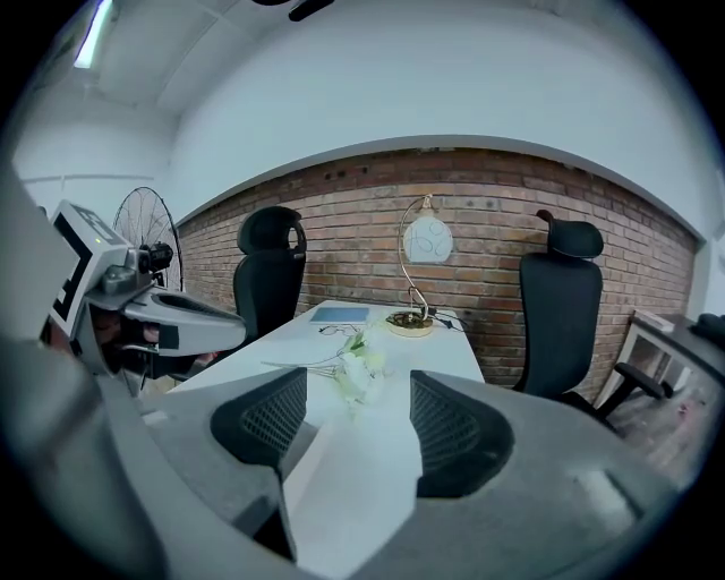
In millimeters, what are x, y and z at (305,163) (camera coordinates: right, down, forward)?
(-261, -579, 684)

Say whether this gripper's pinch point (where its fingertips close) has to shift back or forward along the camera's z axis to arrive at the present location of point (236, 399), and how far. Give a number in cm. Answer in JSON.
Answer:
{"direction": "back", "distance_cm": 5.9}

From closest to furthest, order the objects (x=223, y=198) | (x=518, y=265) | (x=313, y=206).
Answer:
(x=518, y=265) < (x=313, y=206) < (x=223, y=198)

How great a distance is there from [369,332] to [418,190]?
62.8cm

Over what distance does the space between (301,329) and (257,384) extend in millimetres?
506

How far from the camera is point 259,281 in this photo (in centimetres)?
43.7

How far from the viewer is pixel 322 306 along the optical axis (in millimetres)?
746

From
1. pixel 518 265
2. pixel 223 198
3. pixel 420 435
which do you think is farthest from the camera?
pixel 223 198

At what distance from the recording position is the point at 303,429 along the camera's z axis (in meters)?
0.208

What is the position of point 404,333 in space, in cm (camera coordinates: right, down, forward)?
(12.8, 13.6, 48.3)

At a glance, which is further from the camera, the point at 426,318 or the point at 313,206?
the point at 313,206

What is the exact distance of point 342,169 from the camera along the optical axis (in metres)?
0.718

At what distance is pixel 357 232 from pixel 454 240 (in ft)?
1.383

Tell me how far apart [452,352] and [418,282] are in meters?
0.377

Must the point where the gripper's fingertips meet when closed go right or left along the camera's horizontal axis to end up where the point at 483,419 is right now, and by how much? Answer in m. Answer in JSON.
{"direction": "right", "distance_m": 0.054}

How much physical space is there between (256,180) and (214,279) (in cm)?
104.3

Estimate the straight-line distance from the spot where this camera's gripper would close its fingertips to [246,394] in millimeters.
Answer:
67

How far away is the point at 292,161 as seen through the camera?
64.8 cm

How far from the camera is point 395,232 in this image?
0.706m

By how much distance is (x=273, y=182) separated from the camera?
2.828ft

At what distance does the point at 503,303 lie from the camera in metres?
0.607

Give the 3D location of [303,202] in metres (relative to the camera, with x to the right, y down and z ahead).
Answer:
(-0.304, -0.445, 0.823)

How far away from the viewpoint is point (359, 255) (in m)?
0.781

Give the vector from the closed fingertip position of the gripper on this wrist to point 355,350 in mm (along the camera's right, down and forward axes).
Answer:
(-3, 55, 174)

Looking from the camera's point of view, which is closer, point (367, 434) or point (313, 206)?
point (367, 434)

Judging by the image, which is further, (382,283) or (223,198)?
(223,198)

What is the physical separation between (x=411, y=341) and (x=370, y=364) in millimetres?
223
